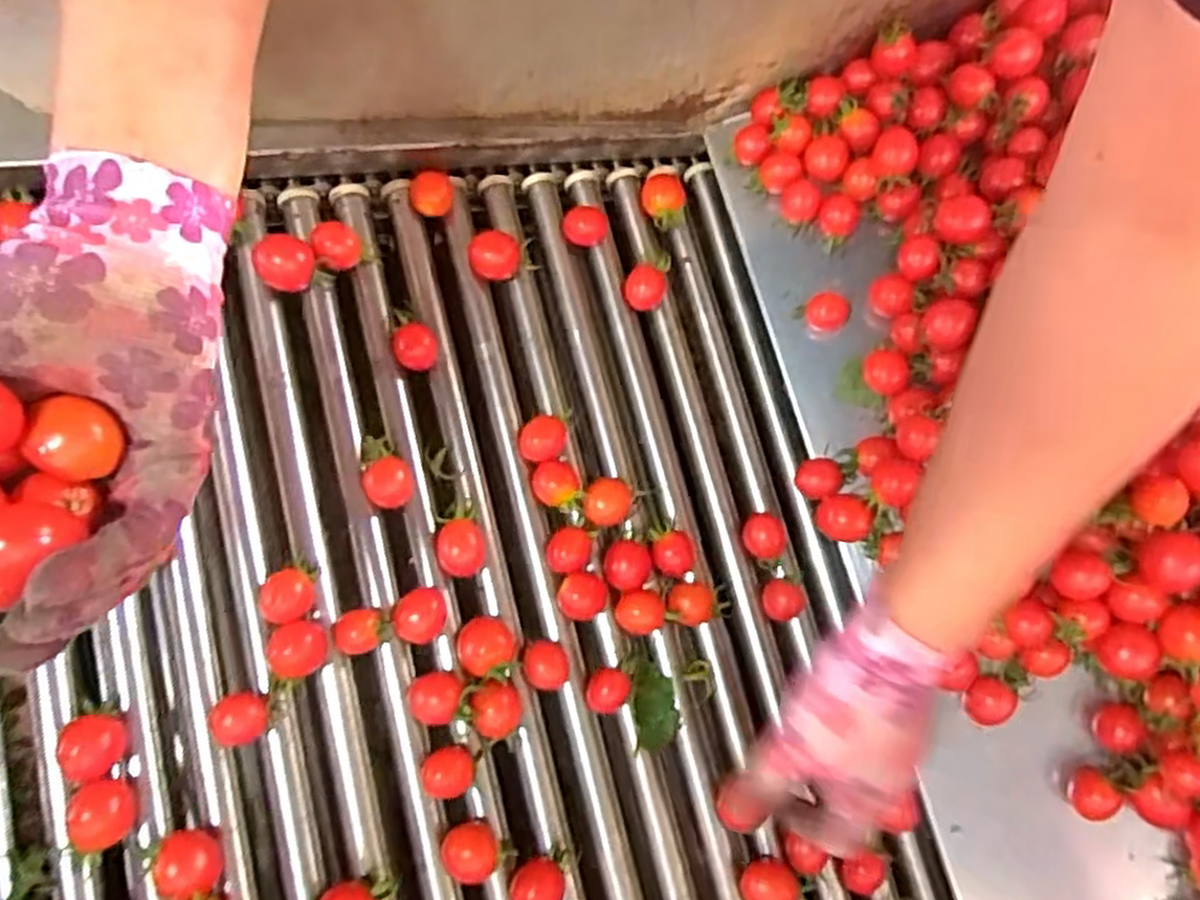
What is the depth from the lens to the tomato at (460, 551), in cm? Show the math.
Edges: (460, 517), (460, 578)
True size across the view ≈ 3.4 cm
Size in pixels = 578 − 517 = 61 px
Focal length ≈ 810 px
Distance = focal length × true size ÷ size in pixels = 810 × 3.4 ÷ 61 = 45.1 cm
